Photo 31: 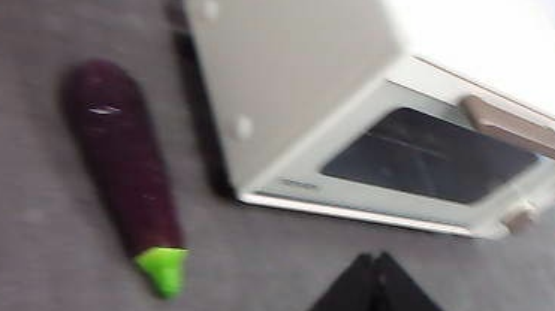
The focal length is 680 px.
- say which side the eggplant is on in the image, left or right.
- left
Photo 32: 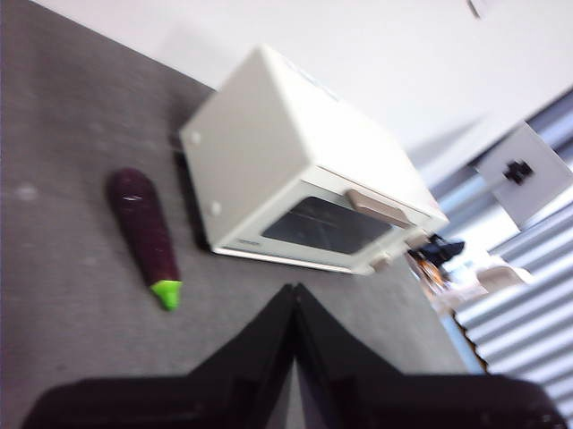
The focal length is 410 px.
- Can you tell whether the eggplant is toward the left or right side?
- left
